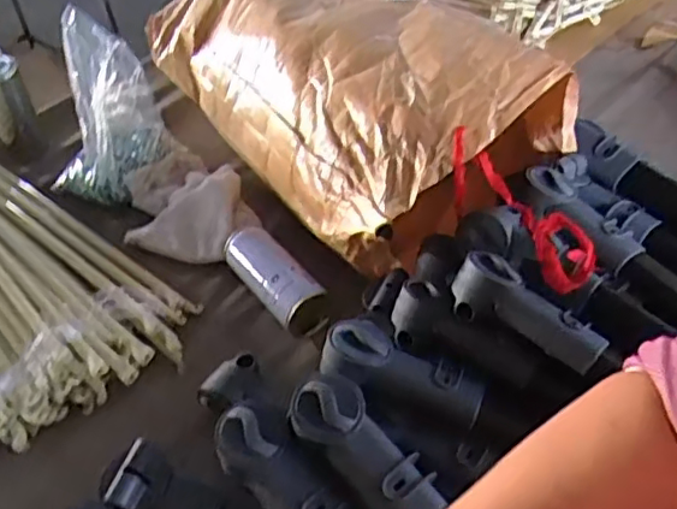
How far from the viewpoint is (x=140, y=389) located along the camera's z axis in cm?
80.7

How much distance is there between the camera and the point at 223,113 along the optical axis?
111.6 centimetres

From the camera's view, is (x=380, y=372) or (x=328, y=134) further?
(x=328, y=134)

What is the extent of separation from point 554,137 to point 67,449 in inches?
26.83

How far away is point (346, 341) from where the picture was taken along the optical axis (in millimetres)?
709

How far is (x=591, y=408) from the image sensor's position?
34.9 centimetres

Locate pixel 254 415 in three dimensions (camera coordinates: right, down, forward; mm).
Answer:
(-77, 148, 668)

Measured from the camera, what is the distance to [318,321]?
2.807ft

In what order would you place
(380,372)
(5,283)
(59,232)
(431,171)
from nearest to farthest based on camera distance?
1. (380,372)
2. (431,171)
3. (5,283)
4. (59,232)

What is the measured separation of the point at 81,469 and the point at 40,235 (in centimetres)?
35.2

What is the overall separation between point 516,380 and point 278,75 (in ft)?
1.808

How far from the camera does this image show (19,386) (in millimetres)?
791

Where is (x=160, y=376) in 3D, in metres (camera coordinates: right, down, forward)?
(-0.200, 0.137, 0.823)

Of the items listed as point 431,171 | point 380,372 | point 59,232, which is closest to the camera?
point 380,372

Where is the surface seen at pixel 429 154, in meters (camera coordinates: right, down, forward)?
(0.105, -0.114, 0.805)

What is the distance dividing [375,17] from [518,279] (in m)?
0.489

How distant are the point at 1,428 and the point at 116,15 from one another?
182.7cm

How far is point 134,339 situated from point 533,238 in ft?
1.522

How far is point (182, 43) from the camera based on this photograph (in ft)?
3.754

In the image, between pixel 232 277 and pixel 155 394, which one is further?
pixel 232 277

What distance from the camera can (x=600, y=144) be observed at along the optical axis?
92.0 cm

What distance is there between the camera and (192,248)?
970 mm
